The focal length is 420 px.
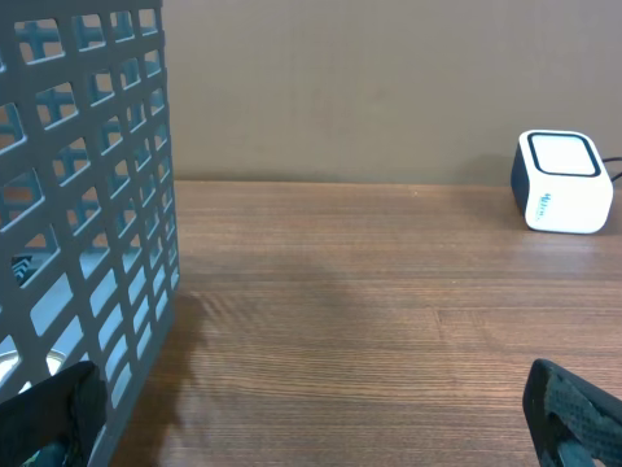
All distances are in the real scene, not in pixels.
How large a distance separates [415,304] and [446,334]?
0.04 m

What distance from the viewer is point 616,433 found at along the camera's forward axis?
0.07m

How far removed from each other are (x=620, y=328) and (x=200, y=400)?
349 mm

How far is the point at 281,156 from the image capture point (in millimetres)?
633

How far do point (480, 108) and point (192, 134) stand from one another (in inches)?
16.27

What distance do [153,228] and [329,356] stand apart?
0.17 m

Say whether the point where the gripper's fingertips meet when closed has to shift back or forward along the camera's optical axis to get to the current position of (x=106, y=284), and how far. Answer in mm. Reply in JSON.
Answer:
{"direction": "forward", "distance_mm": 131}

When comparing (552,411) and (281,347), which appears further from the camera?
(281,347)

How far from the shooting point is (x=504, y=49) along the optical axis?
538mm

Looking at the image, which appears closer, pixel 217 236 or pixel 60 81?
pixel 60 81

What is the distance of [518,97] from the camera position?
1.853 ft

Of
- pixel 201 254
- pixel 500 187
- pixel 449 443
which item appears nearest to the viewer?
pixel 449 443

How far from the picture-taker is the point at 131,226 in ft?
0.78

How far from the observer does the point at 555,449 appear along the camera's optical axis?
83 mm

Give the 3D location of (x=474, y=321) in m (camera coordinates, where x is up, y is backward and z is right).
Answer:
(-0.077, -0.365, 0.143)

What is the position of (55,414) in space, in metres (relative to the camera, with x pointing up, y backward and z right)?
(-0.034, -0.079, -0.048)

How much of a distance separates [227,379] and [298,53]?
428 millimetres

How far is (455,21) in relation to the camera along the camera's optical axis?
1.726ft

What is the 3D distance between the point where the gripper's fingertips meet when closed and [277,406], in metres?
0.22

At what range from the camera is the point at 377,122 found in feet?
1.96

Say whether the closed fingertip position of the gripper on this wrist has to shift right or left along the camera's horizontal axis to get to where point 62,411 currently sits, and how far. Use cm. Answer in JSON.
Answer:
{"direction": "left", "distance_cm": 4.8}

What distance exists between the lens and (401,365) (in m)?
0.32

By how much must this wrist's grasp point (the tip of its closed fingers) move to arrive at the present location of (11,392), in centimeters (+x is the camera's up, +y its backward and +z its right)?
(-2.1, -4.9, -10.3)

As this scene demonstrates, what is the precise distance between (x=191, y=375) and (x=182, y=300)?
0.10 m

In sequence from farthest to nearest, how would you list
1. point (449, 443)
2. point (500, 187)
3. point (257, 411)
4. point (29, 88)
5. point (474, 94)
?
point (500, 187) → point (474, 94) → point (257, 411) → point (449, 443) → point (29, 88)

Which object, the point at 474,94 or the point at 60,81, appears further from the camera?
the point at 474,94

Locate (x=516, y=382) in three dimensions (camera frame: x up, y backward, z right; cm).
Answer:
(-11.0, -30.8, 15.2)
